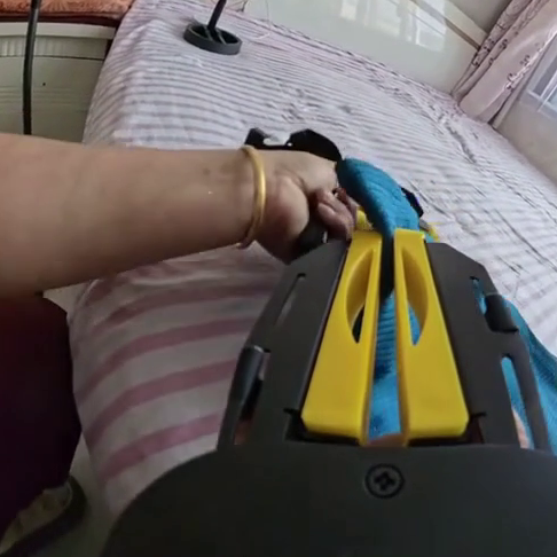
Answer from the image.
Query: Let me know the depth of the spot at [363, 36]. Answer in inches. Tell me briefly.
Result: Maybe 63 inches.
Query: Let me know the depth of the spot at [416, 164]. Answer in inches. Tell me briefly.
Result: Maybe 34 inches.
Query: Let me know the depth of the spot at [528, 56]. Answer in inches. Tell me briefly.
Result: Maybe 60 inches.
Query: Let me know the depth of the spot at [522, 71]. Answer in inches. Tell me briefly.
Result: Maybe 64 inches.
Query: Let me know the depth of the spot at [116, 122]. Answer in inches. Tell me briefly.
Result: Maybe 21 inches.
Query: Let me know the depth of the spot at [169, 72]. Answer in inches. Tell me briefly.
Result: Maybe 28 inches.
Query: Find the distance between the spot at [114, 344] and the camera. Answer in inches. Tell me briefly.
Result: 12 inches or so.
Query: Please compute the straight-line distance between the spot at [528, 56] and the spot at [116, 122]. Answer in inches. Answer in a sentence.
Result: It's about 107 inches.
